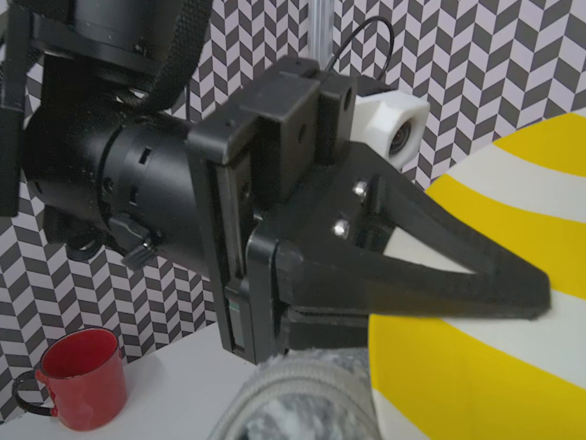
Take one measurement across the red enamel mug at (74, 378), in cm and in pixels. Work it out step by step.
Physical span ≈ 11.4 cm
Endpoints: (47, 349), (111, 419)
Span in pixels = √((111 − 47)² + (419 − 349)²) = 95 px
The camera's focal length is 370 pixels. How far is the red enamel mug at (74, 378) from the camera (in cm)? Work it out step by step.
Distance = focal length × physical span ÷ span in pixels = 370 × 11.4 ÷ 95 = 44.4 cm
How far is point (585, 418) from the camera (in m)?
0.082
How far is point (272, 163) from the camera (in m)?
0.105
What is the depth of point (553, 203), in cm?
12.3
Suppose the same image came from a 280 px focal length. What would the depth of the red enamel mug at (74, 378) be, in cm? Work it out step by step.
Distance = focal length × physical span ÷ span in pixels = 280 × 11.4 ÷ 95 = 33.6 cm
